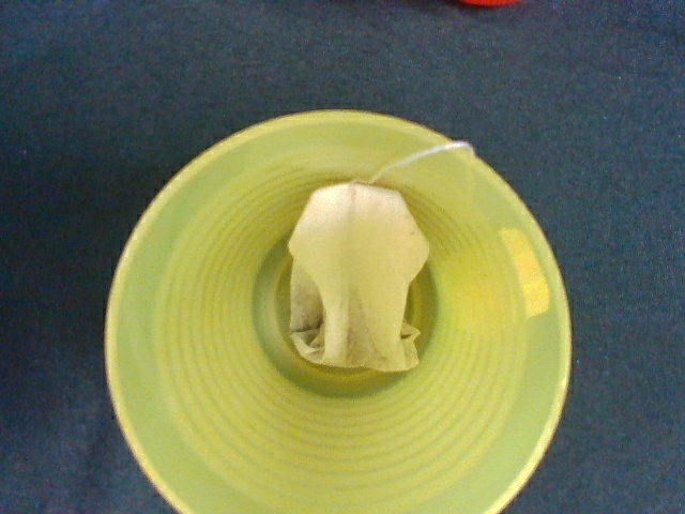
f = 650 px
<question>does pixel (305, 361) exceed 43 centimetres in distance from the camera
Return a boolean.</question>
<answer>false</answer>
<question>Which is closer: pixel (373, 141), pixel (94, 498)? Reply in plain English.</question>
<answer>That would be pixel (373, 141).</answer>
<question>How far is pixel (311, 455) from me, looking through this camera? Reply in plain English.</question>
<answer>Around 14.8 centimetres.</answer>
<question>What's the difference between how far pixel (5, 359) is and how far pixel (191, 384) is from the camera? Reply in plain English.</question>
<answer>My estimate is 6.0 centimetres.</answer>
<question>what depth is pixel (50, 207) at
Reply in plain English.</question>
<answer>Close to 19.6 centimetres.</answer>
